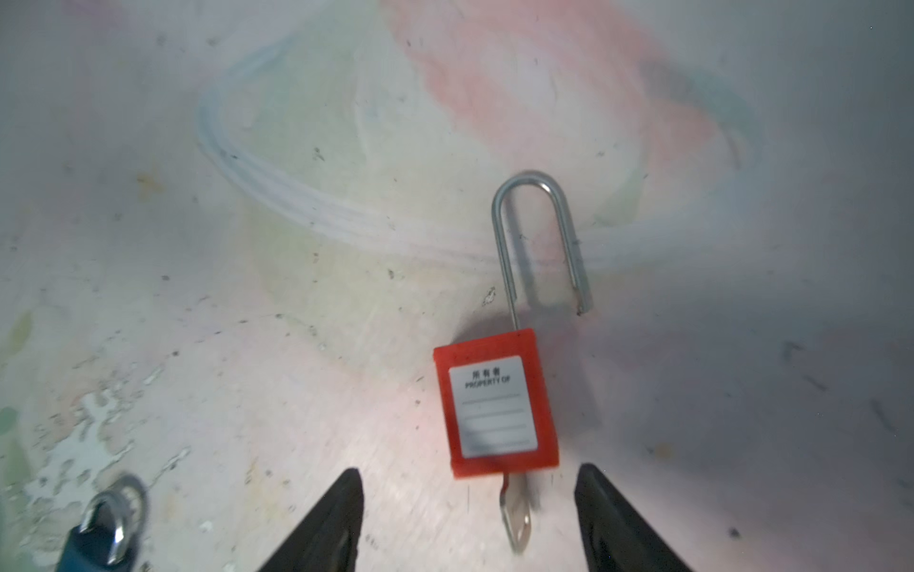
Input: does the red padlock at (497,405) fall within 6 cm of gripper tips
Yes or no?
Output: Yes.
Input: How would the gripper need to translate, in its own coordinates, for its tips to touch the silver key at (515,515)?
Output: 2.0 cm to the right; 3.7 cm down; 1.4 cm forward.
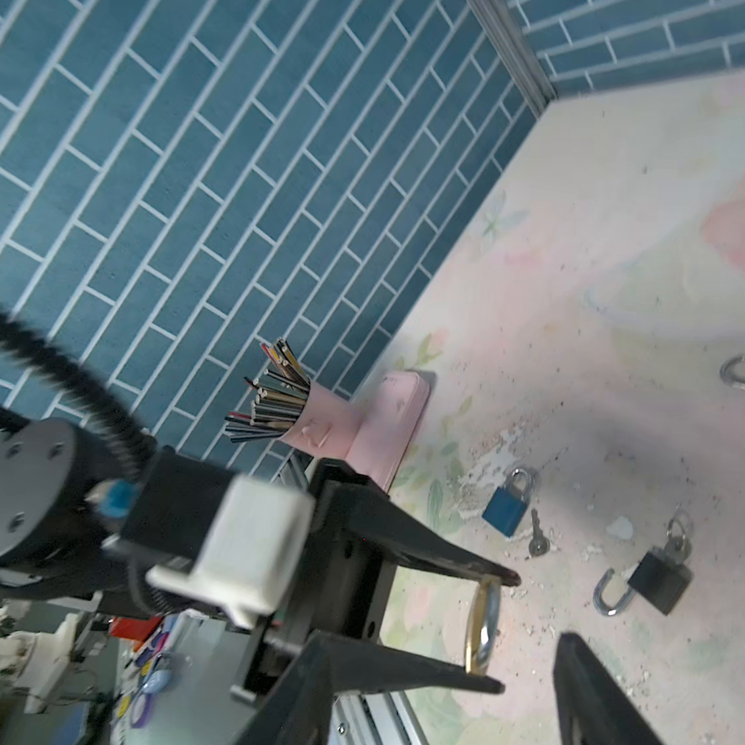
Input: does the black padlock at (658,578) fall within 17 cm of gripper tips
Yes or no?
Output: No.
